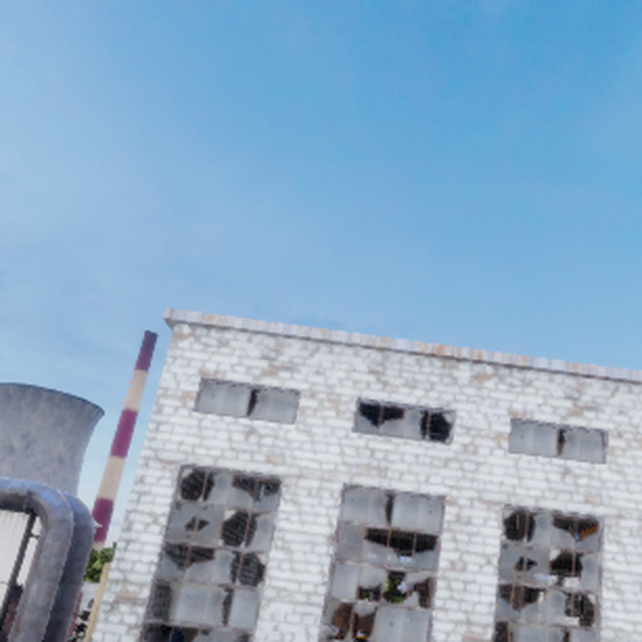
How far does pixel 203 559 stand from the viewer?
24.9 m

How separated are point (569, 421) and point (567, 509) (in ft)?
8.47

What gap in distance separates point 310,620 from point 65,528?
21.3ft

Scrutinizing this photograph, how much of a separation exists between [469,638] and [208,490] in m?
11.6

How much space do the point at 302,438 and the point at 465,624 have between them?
6.76 metres

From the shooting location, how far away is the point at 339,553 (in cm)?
3483

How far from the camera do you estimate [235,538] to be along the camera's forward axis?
29115mm

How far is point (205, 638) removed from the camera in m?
27.8

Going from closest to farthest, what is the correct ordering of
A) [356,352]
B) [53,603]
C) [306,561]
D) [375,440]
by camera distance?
[53,603]
[306,561]
[375,440]
[356,352]

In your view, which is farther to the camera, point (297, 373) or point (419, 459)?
point (297, 373)

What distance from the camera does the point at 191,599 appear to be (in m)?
27.5

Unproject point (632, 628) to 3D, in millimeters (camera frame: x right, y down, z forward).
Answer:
(8238, 8258, 15780)

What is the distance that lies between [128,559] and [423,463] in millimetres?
8175

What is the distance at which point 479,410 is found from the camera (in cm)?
1880

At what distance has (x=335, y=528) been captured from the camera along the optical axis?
17811 mm

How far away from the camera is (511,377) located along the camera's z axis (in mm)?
19130

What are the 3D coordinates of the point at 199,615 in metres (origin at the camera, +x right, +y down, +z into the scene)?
(-4.88, 12.46, 27.73)

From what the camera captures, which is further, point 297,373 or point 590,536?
point 590,536

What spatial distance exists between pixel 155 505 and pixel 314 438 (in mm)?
4559

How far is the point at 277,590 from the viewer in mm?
17289

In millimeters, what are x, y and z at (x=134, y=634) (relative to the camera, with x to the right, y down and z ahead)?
(-4614, 8129, 17240)

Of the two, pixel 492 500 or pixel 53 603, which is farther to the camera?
pixel 492 500

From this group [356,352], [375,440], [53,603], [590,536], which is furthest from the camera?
[590,536]
